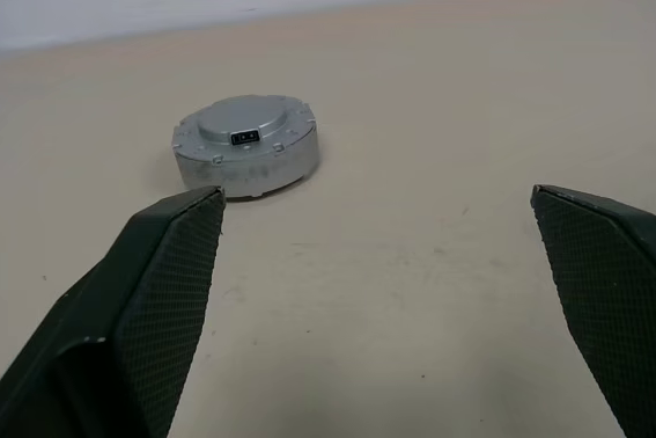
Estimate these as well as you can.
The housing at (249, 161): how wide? Around 7.8 cm, I'd say.
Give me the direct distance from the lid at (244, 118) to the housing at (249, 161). Roughly 3.0 cm.
